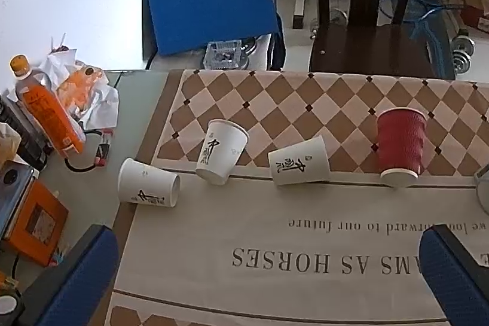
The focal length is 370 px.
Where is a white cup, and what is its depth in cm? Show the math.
Location: (149, 184)
Edge pixels: (145, 205), (151, 166)
Apparent span = sqrt((151 - 145)**2 + (205 - 166)**2) = 39 px
Physical span ~ 6.1 cm
Depth = focal length * physical span / apparent span = 370 * 6.1 / 39 = 57.9 cm
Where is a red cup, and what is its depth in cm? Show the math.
Location: (402, 148)
Edge pixels: (399, 187), (402, 108)
Apparent span = sqrt((402 - 399)**2 + (187 - 108)**2) = 79 px
Physical span ~ 12.6 cm
Depth = focal length * physical span / apparent span = 370 * 12.6 / 79 = 59.0 cm
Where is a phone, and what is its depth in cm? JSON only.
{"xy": [1, 214], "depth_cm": 42.7}
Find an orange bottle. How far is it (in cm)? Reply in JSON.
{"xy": [46, 103], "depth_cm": 53.6}
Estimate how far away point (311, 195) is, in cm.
57.3
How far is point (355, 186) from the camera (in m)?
0.579
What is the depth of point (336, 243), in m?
0.518
